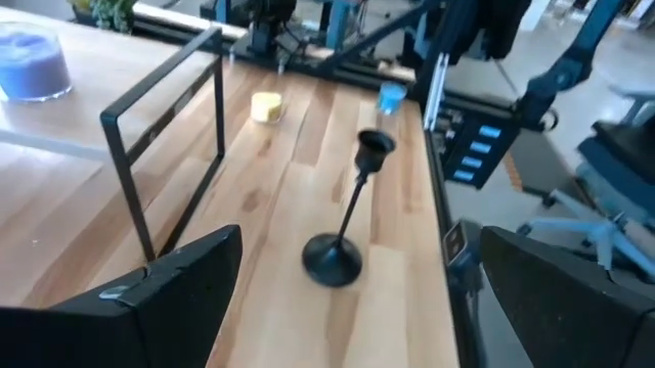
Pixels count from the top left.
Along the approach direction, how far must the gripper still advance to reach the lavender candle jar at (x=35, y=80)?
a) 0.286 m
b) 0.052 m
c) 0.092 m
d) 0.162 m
d) 0.162 m
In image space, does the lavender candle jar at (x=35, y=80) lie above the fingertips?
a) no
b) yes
b) yes
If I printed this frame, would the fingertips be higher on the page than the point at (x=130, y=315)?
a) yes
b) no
a) yes
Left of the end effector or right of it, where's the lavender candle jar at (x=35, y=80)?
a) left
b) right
a) left
